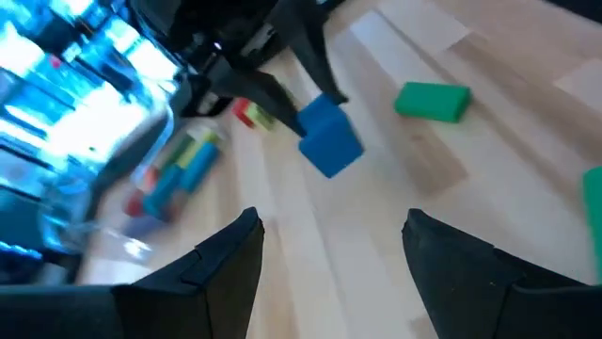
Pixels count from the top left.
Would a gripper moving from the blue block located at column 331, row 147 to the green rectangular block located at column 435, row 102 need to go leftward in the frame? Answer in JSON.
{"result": "no"}
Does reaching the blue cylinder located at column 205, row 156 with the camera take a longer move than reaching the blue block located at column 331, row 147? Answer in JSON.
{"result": "yes"}
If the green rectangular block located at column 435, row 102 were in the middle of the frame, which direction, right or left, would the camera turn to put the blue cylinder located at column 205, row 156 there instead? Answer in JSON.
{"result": "left"}
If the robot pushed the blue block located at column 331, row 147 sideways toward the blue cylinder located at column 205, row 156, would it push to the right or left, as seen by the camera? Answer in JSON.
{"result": "left"}
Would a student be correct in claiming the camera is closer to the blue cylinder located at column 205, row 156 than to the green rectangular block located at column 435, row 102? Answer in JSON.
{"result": "no"}
